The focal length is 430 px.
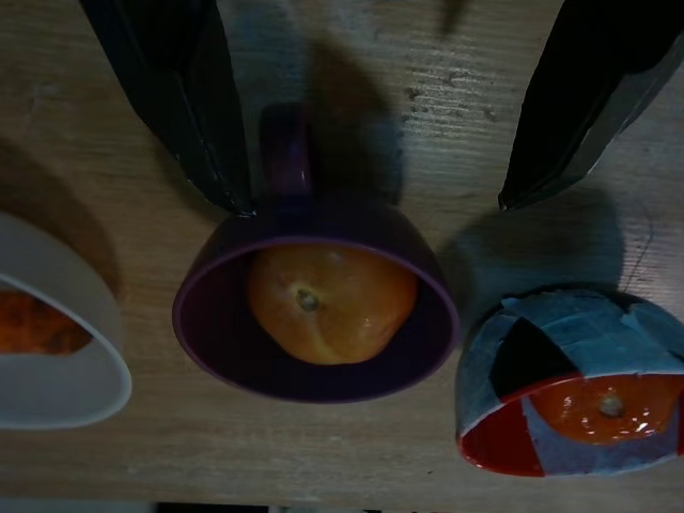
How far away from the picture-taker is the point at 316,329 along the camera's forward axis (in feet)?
0.520

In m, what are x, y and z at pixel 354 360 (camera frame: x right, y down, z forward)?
(0.005, 0.042, 0.166)

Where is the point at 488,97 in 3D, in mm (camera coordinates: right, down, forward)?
(53, -56, 156)

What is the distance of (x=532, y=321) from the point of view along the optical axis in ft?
0.636

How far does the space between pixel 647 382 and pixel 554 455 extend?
75 mm

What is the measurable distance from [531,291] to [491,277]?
23mm

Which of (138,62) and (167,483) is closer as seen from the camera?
(138,62)

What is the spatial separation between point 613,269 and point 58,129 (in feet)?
0.828

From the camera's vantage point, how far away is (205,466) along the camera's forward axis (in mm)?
347

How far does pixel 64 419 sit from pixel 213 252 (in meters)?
0.171

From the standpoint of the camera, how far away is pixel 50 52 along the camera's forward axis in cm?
14.5

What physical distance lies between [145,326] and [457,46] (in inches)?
7.99

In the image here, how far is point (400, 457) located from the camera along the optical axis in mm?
340

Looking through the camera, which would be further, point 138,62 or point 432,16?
point 432,16

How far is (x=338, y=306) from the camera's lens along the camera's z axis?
15.2 cm

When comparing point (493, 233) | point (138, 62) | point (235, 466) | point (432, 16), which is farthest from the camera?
point (235, 466)

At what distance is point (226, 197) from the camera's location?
0.092 metres

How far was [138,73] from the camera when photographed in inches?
2.54

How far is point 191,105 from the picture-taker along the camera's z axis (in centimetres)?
6.9

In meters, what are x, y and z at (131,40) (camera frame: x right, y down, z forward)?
(-0.030, -0.030, 0.061)

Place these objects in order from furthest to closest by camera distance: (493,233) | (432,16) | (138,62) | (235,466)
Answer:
(235,466) > (493,233) > (432,16) > (138,62)

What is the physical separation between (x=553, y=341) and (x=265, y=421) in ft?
0.678
